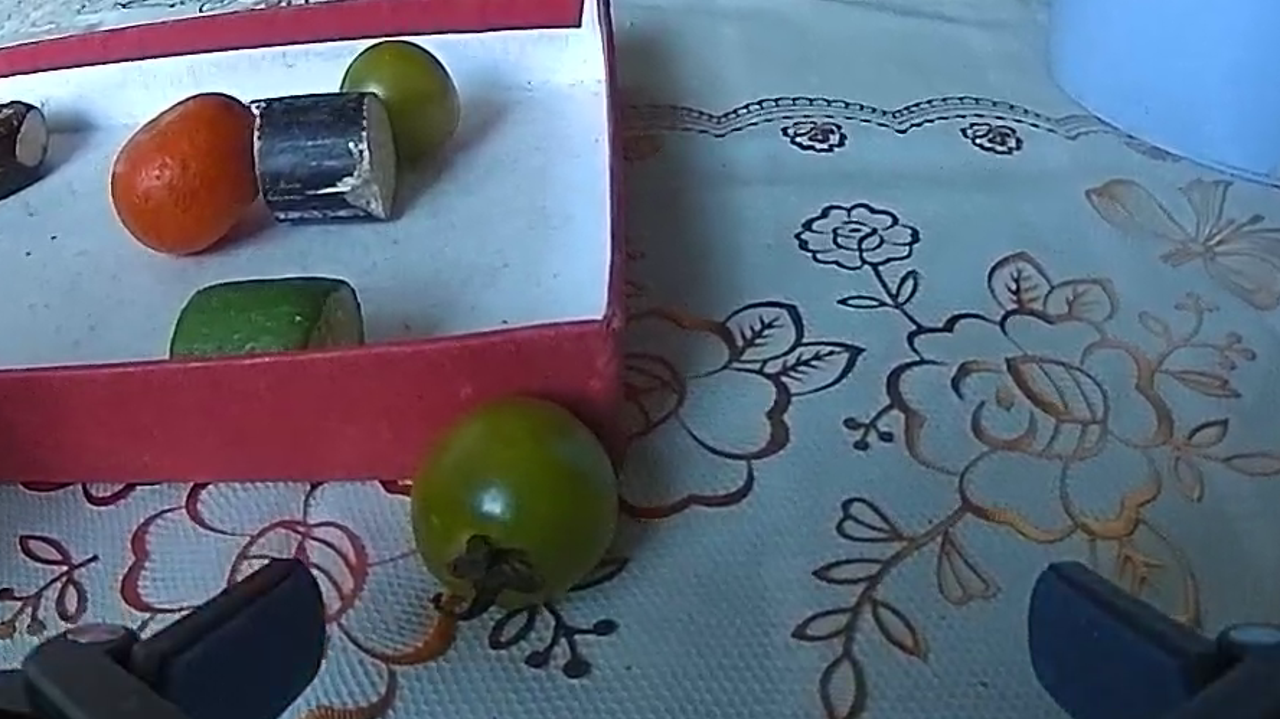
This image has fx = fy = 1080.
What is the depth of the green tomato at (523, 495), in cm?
17.0
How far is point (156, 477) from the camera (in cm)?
19.3
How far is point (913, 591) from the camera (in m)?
0.17
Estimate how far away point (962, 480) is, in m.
0.19
